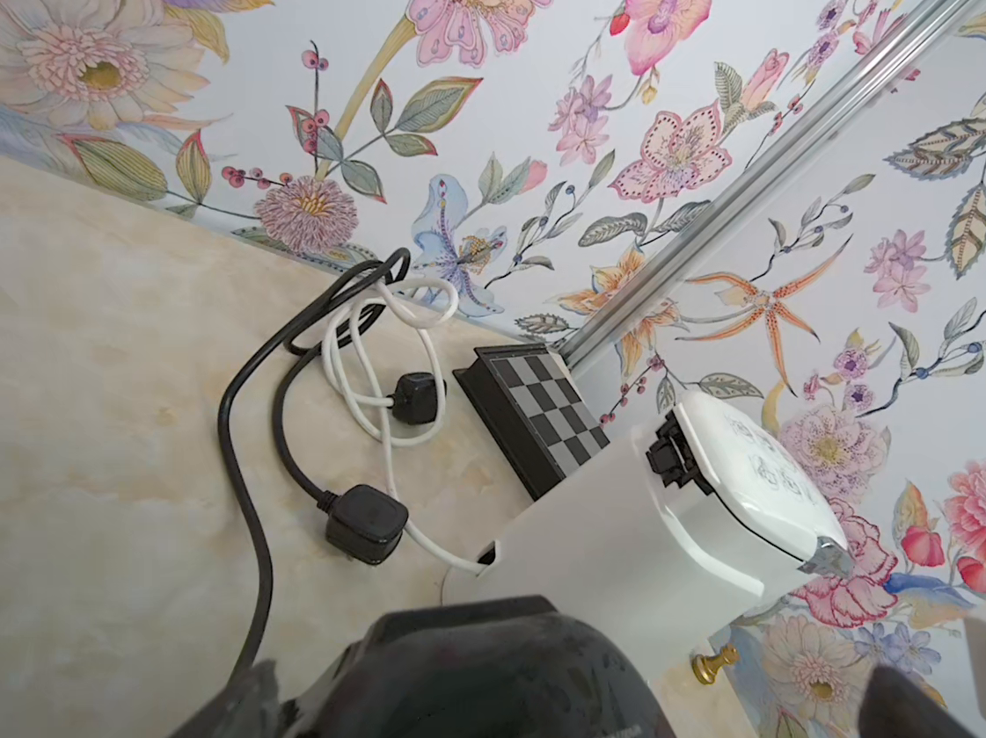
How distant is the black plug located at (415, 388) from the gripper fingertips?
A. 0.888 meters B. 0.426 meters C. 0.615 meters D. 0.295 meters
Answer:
B. 0.426 meters
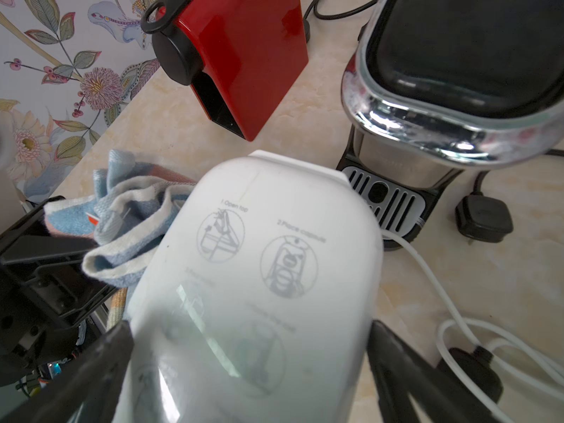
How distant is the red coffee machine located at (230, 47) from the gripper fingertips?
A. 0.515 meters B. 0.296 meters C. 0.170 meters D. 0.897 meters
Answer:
B. 0.296 meters
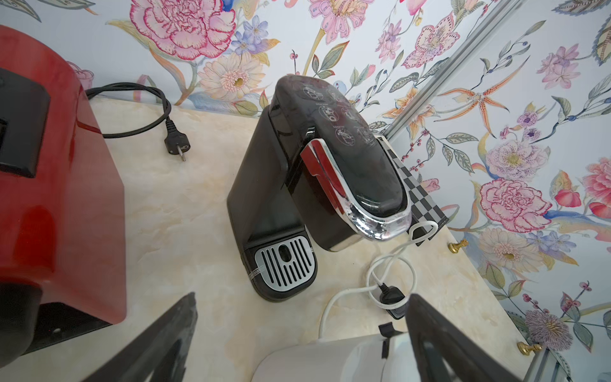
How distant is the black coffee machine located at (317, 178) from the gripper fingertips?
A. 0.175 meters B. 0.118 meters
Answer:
B. 0.118 meters
